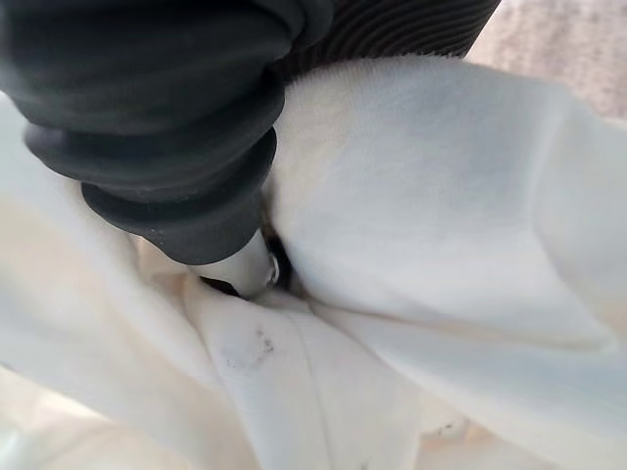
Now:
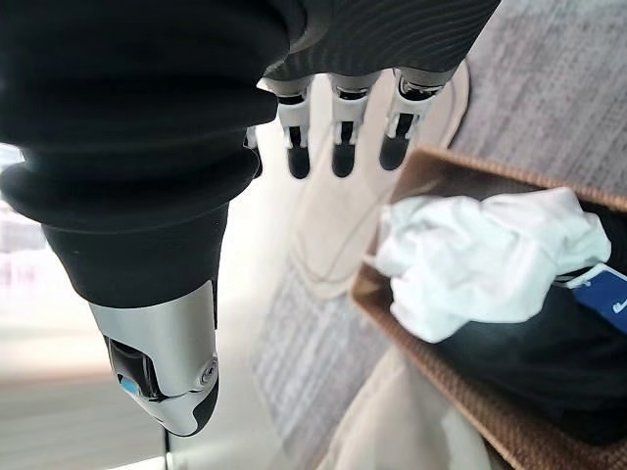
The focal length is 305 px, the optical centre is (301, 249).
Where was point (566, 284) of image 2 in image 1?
out of view
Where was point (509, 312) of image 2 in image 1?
out of view
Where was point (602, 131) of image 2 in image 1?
out of view
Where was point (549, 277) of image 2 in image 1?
out of view
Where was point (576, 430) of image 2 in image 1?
out of view
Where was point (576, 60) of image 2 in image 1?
[597, 45]
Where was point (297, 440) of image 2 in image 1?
out of view
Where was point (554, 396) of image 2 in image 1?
out of view
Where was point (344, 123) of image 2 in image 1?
moved
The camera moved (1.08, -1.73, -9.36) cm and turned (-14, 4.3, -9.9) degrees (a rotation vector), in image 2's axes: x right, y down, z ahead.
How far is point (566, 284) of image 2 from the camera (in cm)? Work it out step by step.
In image 1: out of view, so can't triangulate
Estimated depth ≈ 31.3 cm
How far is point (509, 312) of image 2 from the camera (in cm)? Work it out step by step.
In image 1: out of view, so can't triangulate
Estimated depth ≈ 30.5 cm
